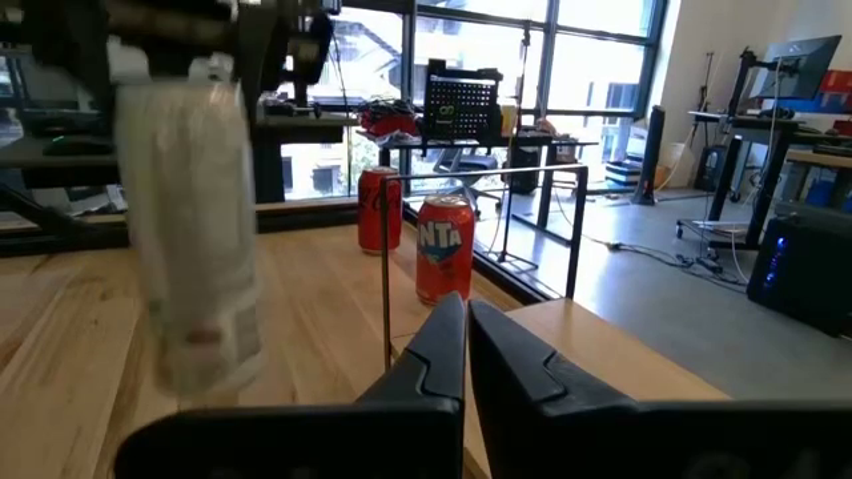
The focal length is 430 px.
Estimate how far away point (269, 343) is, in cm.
41.6
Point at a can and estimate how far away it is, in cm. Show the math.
Pixel: (447, 218)
Edges: (418, 248), (471, 251)
Size in the image = sqrt((471 - 418)^2 + (251 - 248)^2) = 53 px
True size: about 6.0 cm
Distance from the camera = focal length * true size / size in the image = 430 * 6.0 / 53 = 48.7 cm
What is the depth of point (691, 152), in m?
5.03
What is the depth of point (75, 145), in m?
0.94
